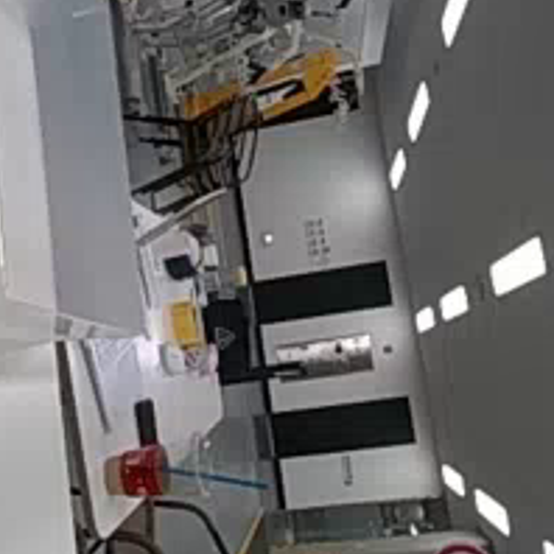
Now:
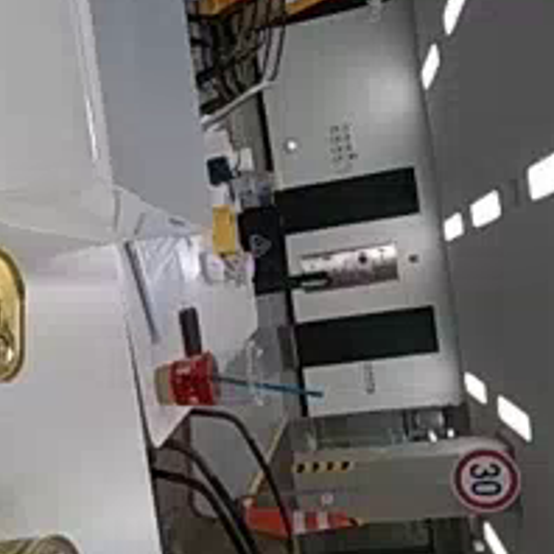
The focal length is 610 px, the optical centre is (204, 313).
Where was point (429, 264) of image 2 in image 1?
[403, 355]
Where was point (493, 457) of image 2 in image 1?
[470, 553]
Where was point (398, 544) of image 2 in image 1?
out of view
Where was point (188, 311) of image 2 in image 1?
[144, 403]
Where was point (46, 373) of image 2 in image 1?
out of view
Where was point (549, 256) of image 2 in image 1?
[515, 349]
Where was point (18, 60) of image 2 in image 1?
out of view
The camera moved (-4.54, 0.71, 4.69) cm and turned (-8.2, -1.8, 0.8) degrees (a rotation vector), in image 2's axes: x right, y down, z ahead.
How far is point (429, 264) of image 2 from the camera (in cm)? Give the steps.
In image 1: (403, 355)
Lens distortion: small
With the camera's turn undone = (403, 355) rotated by (8.2, 1.8, -0.8) degrees = (425, 265)
Shift in x = 425 - 429 = -4 px, too small to triangulate
Depth by eye ≈ 739.3 cm
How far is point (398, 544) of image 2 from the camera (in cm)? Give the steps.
In image 1: out of view, so can't triangulate
Depth by eye ≈ 714.4 cm
